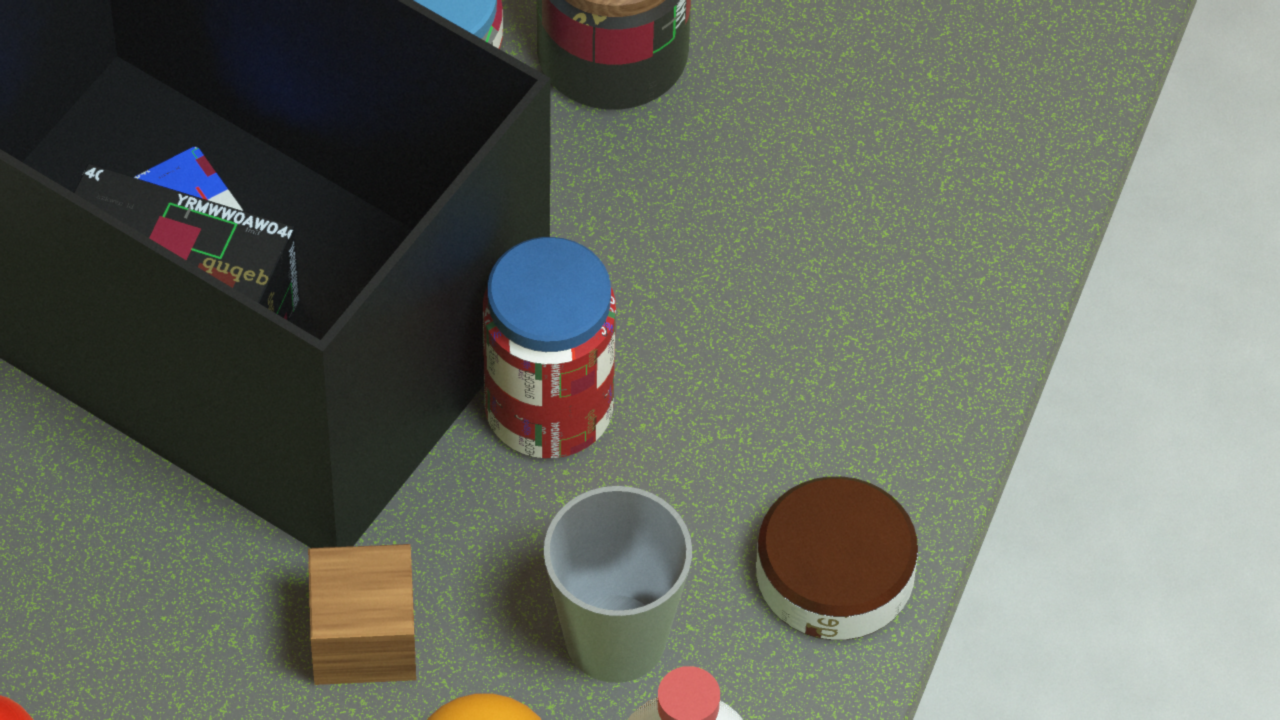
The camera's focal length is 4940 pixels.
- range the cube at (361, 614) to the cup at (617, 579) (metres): 0.14
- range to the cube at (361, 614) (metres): 2.57
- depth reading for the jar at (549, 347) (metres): 2.58
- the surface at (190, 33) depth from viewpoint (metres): 2.74
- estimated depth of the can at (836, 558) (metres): 2.61
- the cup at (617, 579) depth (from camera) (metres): 2.62
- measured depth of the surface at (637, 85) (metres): 2.78
